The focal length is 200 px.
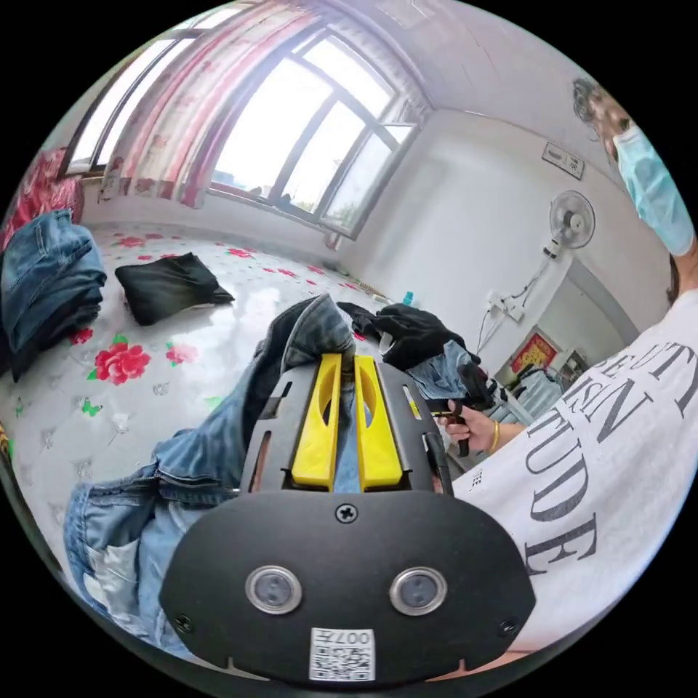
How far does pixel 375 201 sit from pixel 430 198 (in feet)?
1.899

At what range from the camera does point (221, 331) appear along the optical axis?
530 mm

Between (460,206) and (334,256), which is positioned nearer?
(460,206)

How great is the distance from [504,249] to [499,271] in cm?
21.6

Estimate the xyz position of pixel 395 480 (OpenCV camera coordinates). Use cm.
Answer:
(1.5, 4.3, 6.1)

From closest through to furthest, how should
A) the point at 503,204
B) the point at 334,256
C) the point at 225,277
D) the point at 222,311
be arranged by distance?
the point at 222,311 → the point at 225,277 → the point at 503,204 → the point at 334,256

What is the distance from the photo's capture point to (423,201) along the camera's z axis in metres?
1.654

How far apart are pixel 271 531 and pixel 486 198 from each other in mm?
2320

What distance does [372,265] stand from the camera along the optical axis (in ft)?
6.963

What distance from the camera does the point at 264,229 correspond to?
1.475 meters

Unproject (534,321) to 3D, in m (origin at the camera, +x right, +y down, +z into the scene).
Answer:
(1.507, -0.284, 1.268)

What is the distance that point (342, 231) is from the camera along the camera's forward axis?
182.3cm

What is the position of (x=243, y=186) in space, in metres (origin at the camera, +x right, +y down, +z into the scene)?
(-0.948, -1.483, 1.273)

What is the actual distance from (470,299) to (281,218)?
5.952 feet

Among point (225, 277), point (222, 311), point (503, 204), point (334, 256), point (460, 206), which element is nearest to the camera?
point (222, 311)

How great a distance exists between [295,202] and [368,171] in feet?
2.817

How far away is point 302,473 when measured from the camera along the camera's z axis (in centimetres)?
6.1

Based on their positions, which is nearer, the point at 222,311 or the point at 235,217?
the point at 222,311

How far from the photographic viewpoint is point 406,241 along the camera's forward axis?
1848mm

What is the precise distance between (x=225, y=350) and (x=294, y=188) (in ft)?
6.598

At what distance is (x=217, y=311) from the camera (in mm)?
595

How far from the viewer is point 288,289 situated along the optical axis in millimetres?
1059

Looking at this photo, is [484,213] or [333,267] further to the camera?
[333,267]
